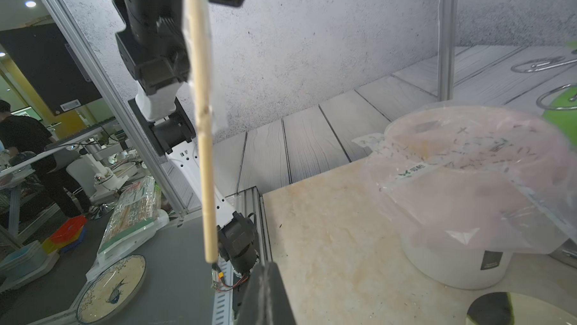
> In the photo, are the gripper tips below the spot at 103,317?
No.
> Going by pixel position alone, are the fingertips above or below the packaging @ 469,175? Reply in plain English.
In the 2D image, the fingertips are below the packaging @ 469,175.
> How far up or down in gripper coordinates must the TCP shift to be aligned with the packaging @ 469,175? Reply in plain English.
The TCP, moving up or down in gripper coordinates to center on the packaging @ 469,175, needs to go 6cm down.
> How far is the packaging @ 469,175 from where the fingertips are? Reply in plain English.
Right now, the packaging @ 469,175 is 29cm from the gripper tips.
